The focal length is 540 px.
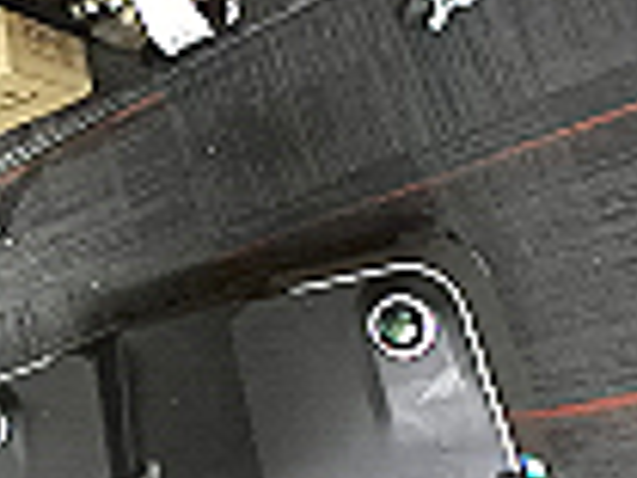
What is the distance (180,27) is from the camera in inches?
22.96

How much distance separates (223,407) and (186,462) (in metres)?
0.080

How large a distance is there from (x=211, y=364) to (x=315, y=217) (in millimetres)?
293

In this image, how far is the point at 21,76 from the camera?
1.862 ft

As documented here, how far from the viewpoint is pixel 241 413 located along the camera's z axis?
0.586 meters

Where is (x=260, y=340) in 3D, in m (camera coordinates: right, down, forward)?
(-0.061, 0.105, 0.551)

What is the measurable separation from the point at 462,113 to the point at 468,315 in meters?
0.360

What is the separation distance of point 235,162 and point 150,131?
17.2cm

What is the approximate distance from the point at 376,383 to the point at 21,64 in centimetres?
51.3

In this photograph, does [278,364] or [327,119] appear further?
[327,119]

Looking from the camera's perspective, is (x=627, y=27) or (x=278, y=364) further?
(x=627, y=27)

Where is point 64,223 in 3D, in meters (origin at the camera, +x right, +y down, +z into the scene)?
(-0.473, -0.029, 0.943)

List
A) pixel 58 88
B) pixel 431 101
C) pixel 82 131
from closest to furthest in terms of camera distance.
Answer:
pixel 58 88
pixel 431 101
pixel 82 131

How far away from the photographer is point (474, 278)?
58.6cm

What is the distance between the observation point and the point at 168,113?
34.50 inches

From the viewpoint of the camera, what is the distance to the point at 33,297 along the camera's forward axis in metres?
0.968

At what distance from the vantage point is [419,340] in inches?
19.19

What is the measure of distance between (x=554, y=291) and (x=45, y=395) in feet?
2.171

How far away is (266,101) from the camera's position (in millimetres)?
828

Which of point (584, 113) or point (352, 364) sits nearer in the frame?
point (352, 364)

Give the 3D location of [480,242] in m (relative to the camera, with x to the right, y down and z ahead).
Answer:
(0.213, 0.004, 0.751)

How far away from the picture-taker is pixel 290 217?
0.823 meters

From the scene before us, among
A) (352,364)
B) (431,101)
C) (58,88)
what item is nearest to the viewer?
(352,364)
